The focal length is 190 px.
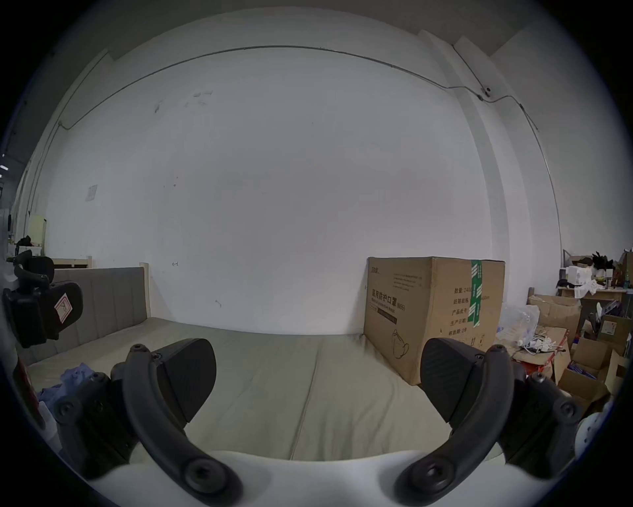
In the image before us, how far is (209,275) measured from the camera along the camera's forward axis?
1029 mm

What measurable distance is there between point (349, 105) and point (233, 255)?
1374 millimetres

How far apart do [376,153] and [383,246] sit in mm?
652

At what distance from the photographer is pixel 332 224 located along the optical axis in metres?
1.114

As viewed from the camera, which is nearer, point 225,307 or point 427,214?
point 225,307

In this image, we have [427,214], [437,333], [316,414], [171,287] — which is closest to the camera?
[316,414]

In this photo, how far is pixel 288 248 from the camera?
108.6cm

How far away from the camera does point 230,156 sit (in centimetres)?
105.3

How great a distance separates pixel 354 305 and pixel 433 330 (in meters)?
0.606

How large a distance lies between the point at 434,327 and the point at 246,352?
0.809m

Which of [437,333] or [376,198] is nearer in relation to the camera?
[437,333]

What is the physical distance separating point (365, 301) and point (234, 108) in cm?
168.3

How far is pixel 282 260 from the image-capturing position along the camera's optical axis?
108.0cm

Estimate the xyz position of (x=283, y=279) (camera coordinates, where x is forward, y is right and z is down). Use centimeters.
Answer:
(107.9, -19.3, 15.2)

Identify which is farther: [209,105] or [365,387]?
[209,105]

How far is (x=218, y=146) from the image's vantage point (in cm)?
104.4

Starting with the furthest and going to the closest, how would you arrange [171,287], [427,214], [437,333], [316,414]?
[427,214], [171,287], [437,333], [316,414]

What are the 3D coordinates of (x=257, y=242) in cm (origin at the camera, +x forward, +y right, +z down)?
(106.7, -34.3, -6.5)

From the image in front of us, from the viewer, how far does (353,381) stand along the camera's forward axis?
598 mm

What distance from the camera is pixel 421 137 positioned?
1185 mm

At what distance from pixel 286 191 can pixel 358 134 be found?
26.45 inches

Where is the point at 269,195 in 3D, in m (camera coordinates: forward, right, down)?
(1.077, -0.283, -0.350)

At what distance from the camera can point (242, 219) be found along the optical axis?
3.474 feet
